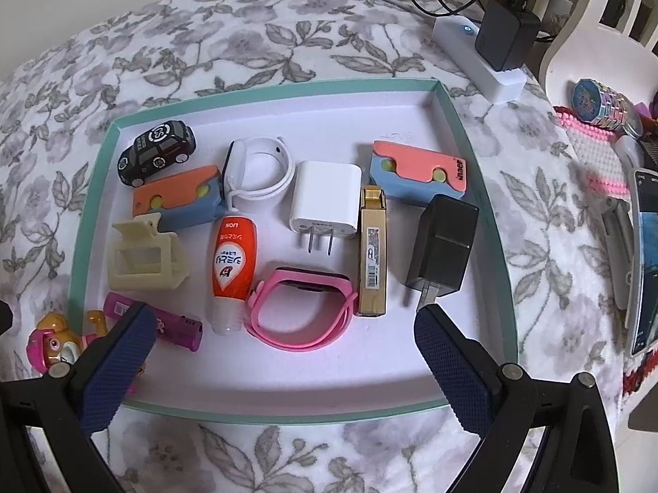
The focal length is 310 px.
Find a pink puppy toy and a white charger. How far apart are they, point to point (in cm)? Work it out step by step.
Pink puppy toy: pixel (53, 345), depth ≈ 14.0 cm
White charger: pixel (325, 201), depth ≈ 18.9 cm
Gap across the image ≈ 19.0 cm
Depth gap = 18.9 - 14.0 = 4.9 cm
Total distance = √(gap across the image² + depth gap²) = √(19.0² + 4.9²) = 19.6 cm
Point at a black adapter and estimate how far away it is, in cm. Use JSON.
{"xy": [443, 247], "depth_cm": 15.5}
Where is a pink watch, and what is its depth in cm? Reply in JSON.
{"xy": [302, 307], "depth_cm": 19.1}
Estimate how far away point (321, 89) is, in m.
0.238
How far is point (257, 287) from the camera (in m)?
0.182
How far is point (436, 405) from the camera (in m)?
0.137
